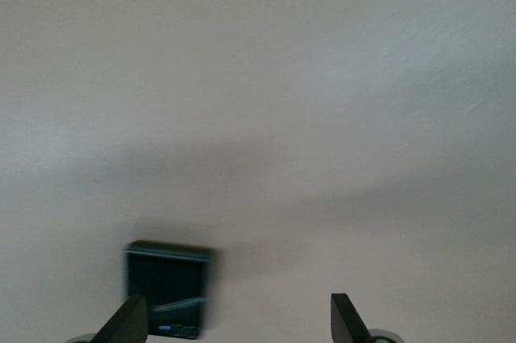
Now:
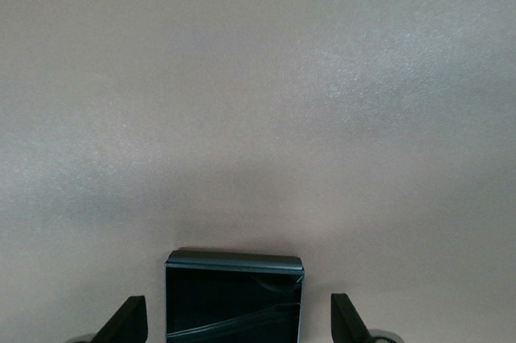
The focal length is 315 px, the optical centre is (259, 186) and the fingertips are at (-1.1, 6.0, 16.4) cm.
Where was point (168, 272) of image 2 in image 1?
[129, 256]
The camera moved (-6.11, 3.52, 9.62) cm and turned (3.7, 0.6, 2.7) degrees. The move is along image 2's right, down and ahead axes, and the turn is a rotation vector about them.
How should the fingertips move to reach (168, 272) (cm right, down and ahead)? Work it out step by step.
Same point in image 1: (129, 256)
Lens distortion: small
Without the rotation = (129, 256) rotated by (-3.7, -0.6, -2.7) degrees = (127, 284)
Parallax in x = 127 - 168 = -41 px
Pixels from centre = 127 - 259 = -132 px
Depth = (focal length * move right - pixels from centre * move ahead) / parallax = (315 * (-6.11) - (-132) * 9.62) / (-41) = (-1924.65 - (-1269.84)) / (-41) = -654.81 / (-41) = 16.0 cm
Right of the camera = (x - centre x) * depth / focal length = (168 - 259) * 16.0 / 315 = -4.6 cm
Down from the camera = (y - centre y) * depth / focal length = (272 - 186) * 16.0 / 315 = 4.4 cm
From the fingertips = (right, down, depth) - fingertips = (-4.6, 4.4, 16.0) - (-1.1, 6.0, 16.4) = (-3.5, -1.6, -0.4) cm
Would closing now pinch that exact spot? maybe
